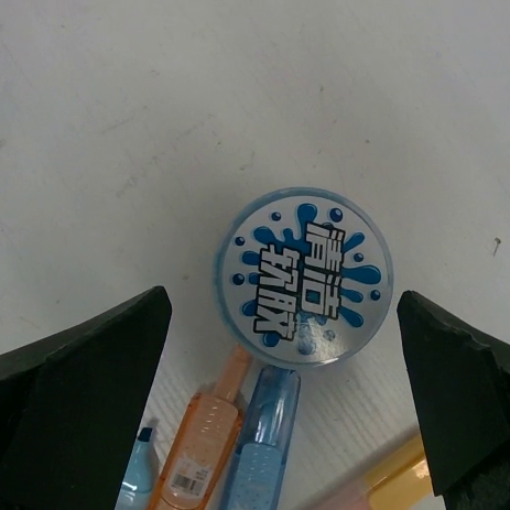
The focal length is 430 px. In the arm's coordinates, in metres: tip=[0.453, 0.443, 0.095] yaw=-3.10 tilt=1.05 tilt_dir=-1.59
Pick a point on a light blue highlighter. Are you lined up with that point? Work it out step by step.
Light blue highlighter: pixel (252, 487)
Where the gripper would land, going straight down: (282, 300)
Error right in the image: about -0.008 m
Error up in the image: about -0.082 m
Image right, in the arm's axes = (cos(yaw), sin(yaw)) = (cos(-3.10), sin(-3.10)) = (-0.999, -0.042)
Image up, in the arm's axes = (-sin(yaw), cos(yaw)) = (0.042, -0.999)
Move = error right * image right + error up * image up = -0.008 * (-0.999, -0.042) + (-0.082) * (0.042, -0.999) = (0.005, 0.082) m
Goal = tip + move = (0.453, 0.443) + (0.005, 0.082) = (0.458, 0.525) m
Distance to move = sqrt(0.005^2 + 0.082^2) = 0.082 m
Lined up (within 0.02 m)? 0.082 >= 0.02, so no
